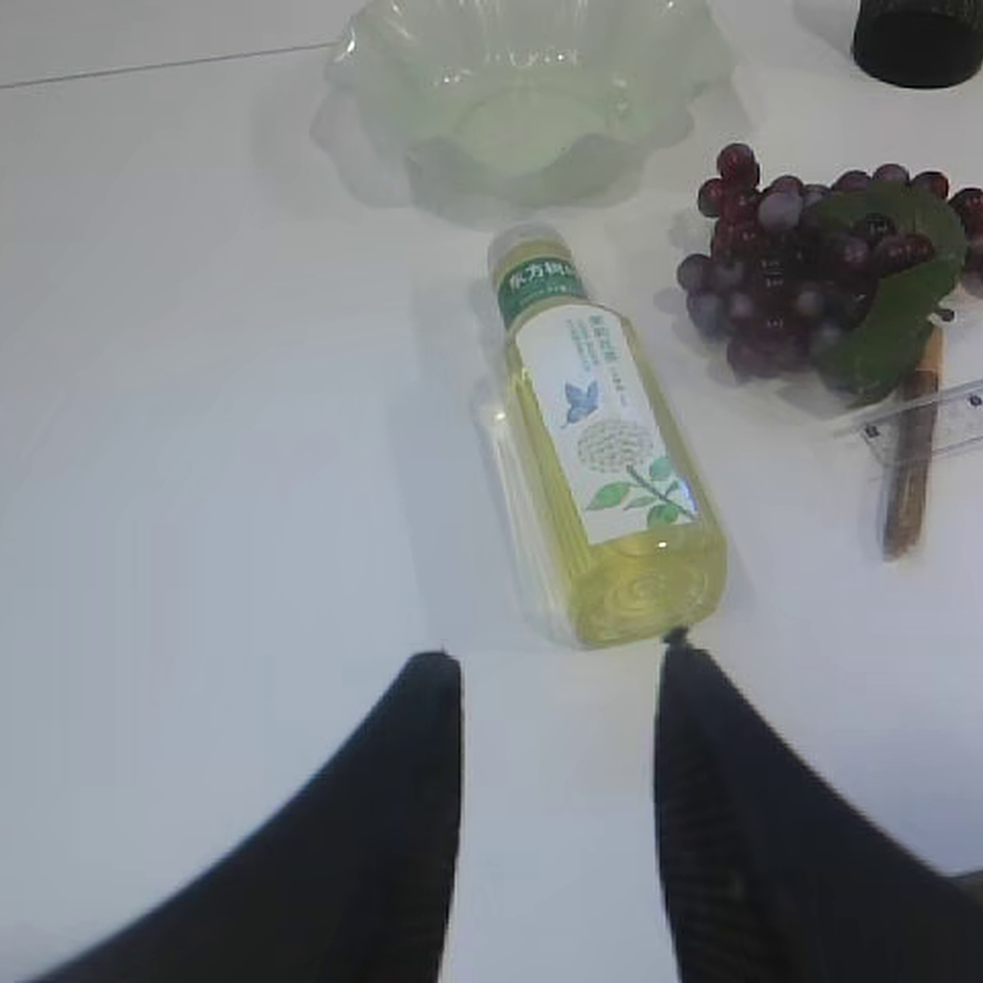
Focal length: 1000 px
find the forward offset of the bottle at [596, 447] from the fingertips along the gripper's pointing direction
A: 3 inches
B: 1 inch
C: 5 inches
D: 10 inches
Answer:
D
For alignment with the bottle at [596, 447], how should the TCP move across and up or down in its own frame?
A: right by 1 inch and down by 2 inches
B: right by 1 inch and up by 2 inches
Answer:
A
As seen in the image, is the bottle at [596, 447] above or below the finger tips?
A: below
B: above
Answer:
B
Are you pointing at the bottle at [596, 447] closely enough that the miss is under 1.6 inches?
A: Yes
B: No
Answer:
B
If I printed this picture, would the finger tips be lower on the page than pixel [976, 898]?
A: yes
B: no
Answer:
B
